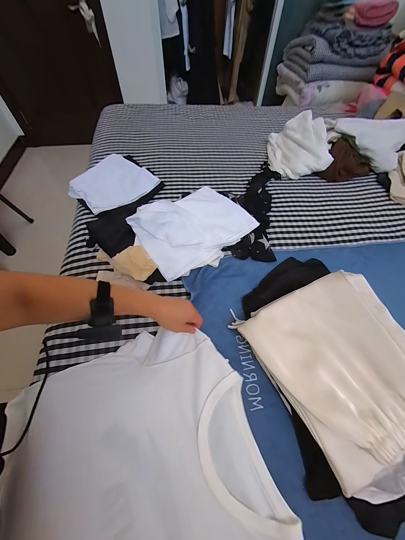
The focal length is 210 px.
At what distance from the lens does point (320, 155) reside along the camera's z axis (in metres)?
0.87

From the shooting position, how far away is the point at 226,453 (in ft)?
1.17

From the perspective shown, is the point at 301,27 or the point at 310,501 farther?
the point at 301,27

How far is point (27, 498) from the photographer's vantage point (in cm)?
33.9

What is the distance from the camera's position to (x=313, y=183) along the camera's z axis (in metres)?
0.88

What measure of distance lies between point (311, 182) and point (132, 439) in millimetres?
1014

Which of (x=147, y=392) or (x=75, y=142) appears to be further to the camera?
(x=75, y=142)

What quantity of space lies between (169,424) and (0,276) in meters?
0.36

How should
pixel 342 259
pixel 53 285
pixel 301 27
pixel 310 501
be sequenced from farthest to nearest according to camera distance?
pixel 301 27
pixel 342 259
pixel 310 501
pixel 53 285

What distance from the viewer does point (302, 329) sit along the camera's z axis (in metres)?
0.45

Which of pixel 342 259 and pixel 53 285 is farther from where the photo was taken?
pixel 342 259

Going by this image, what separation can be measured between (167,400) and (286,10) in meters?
2.95

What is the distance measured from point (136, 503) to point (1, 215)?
192.3cm

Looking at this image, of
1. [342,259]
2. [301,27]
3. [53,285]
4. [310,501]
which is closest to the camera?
[53,285]

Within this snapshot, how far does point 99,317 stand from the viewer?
0.37 metres

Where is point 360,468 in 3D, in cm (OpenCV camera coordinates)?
(26.8, 33.6, 36.0)

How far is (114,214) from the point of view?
67.2 centimetres

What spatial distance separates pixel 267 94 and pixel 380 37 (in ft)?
3.04

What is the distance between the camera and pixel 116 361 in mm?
462

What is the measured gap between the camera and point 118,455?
0.36 metres

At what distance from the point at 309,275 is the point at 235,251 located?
0.22 m

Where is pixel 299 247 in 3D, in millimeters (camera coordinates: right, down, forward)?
(316, -72, 690)

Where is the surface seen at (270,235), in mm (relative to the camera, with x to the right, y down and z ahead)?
(223, -113, 699)
